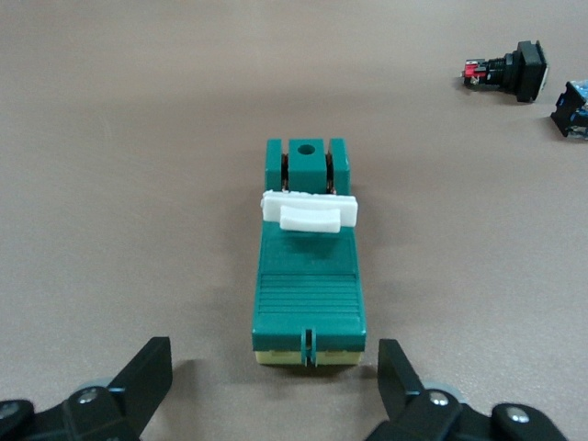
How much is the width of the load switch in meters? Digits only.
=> 0.042
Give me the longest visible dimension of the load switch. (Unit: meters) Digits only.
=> 0.108
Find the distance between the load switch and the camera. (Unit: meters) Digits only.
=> 0.146
